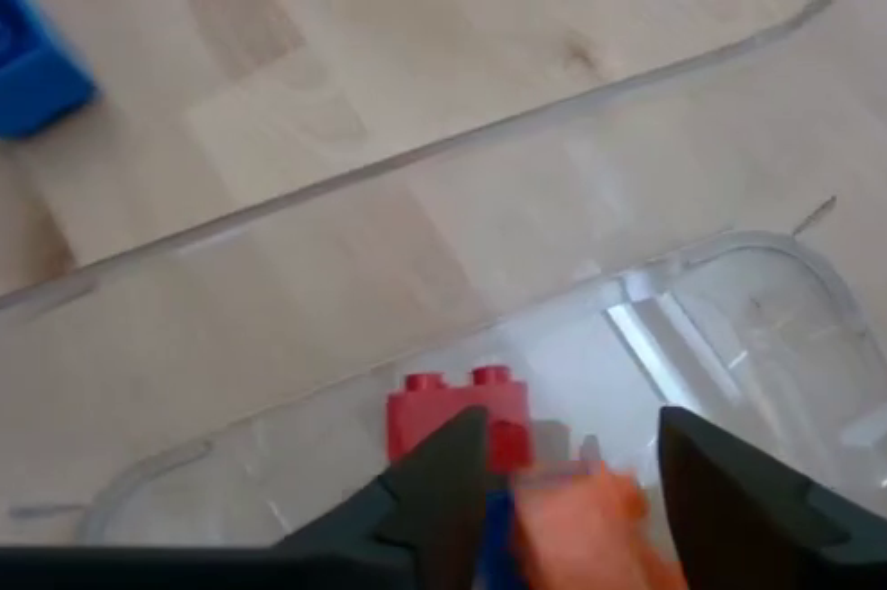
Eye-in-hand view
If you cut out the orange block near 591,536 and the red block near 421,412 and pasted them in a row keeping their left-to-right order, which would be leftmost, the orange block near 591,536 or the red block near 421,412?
the red block
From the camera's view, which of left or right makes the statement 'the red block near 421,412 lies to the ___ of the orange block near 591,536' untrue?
right
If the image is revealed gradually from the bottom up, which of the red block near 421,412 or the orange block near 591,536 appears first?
the orange block
